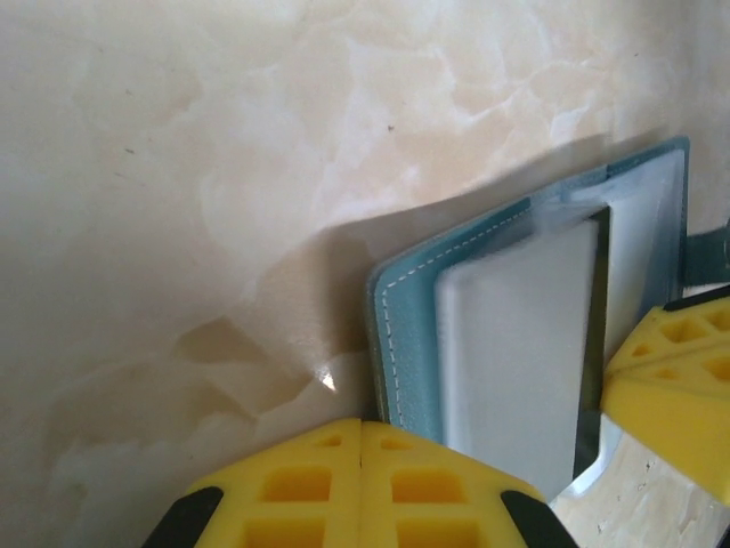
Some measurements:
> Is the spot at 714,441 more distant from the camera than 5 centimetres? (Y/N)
Y
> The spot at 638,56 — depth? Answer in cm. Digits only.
14.9
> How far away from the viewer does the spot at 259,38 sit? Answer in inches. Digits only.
2.8
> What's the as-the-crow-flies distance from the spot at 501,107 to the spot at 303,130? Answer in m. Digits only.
0.057
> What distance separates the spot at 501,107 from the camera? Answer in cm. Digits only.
10.9
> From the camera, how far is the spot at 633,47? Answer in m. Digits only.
0.146
